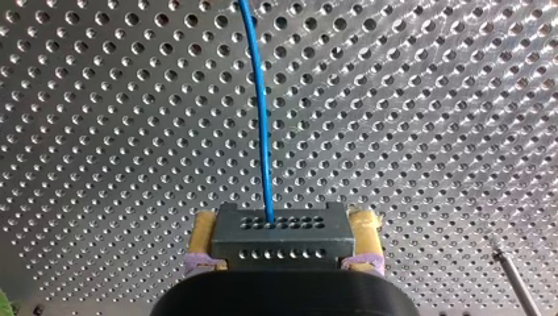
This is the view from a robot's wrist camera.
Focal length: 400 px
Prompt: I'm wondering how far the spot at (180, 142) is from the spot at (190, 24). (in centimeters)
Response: approximately 10.2 cm

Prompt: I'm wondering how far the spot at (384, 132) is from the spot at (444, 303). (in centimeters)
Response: approximately 26.5 cm

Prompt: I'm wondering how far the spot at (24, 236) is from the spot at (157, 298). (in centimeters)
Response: approximately 15.6 cm

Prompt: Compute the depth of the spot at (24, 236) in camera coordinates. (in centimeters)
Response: approximately 40.4 cm

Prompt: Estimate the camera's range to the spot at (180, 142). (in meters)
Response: approximately 0.333 m

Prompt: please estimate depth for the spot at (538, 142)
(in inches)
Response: approximately 12.9 in

